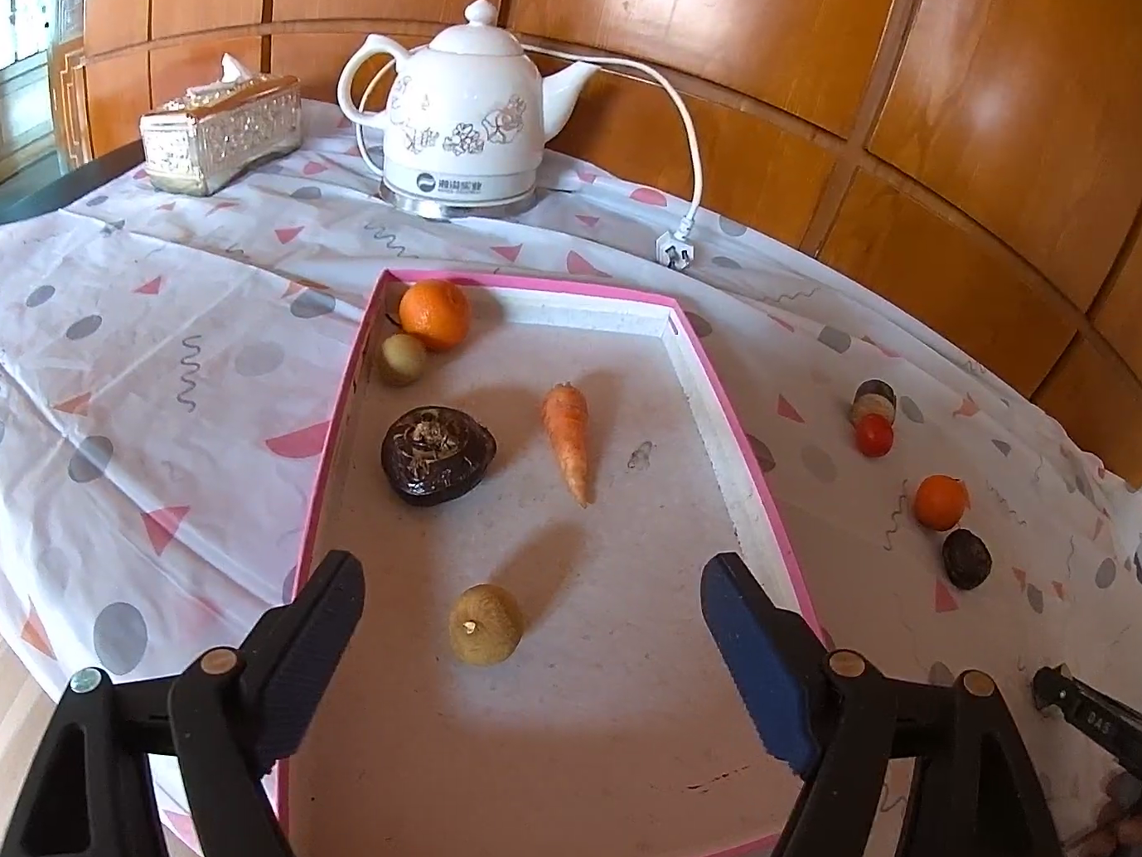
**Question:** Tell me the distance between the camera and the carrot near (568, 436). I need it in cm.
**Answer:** 23.3 centimetres.

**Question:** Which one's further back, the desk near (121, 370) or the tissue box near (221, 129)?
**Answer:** The tissue box.

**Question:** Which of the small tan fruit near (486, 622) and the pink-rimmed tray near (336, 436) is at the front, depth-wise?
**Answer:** The small tan fruit.

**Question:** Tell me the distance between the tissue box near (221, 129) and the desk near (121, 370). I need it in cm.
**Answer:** 31.0 centimetres.

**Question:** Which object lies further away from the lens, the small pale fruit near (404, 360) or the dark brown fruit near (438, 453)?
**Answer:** The small pale fruit.

